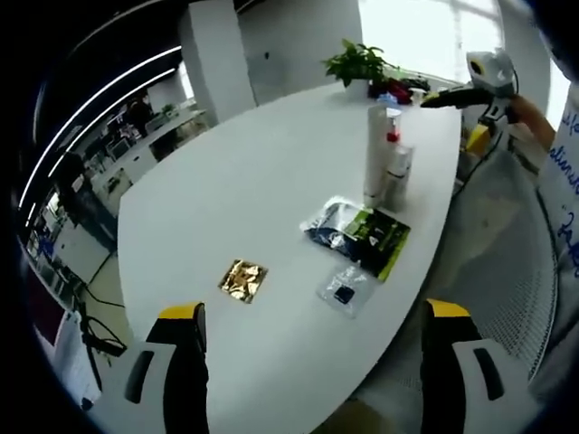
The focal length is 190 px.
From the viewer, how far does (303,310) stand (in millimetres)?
237

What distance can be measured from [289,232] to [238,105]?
283.8 cm

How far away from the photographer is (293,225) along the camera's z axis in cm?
33.8

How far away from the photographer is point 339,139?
54.1 centimetres

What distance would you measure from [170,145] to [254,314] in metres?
3.099

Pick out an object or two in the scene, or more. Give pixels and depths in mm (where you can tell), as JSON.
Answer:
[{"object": "small bottle", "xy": [399, 172], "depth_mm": 261}, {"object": "white table", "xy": [226, 181], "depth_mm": 473}, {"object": "small clear packet", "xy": [344, 291]}, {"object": "potted plant", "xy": [357, 63], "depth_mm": 735}, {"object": "gold sachet", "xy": [242, 279], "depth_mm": 278}]

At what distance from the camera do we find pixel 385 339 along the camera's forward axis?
0.193m

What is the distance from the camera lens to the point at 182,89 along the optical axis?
130.15 inches

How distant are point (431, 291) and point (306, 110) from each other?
891 millimetres

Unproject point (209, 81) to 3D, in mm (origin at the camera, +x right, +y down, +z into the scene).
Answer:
(-1297, -1847, 1740)

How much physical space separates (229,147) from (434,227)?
69.0cm

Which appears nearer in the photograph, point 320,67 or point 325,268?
point 325,268

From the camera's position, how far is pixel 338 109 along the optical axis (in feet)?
2.541

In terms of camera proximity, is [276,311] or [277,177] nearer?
[276,311]

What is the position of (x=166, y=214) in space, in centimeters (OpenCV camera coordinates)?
(-39.3, -2.4, 42.6)

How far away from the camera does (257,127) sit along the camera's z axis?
0.742 metres

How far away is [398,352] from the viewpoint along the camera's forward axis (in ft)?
0.598

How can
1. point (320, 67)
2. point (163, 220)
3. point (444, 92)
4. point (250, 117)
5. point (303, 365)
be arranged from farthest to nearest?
1. point (320, 67)
2. point (250, 117)
3. point (163, 220)
4. point (444, 92)
5. point (303, 365)
